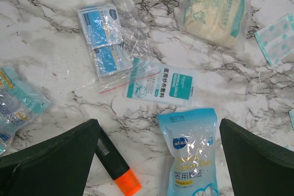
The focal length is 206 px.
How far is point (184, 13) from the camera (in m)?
0.302
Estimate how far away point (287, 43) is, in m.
0.368
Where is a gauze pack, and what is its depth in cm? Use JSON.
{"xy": [214, 11], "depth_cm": 31.0}
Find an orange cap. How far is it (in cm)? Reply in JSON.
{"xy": [127, 183], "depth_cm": 27.8}
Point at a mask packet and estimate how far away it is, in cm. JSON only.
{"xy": [161, 85], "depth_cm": 30.6}
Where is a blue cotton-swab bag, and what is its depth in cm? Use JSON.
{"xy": [190, 163], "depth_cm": 28.7}
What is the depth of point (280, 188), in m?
0.071
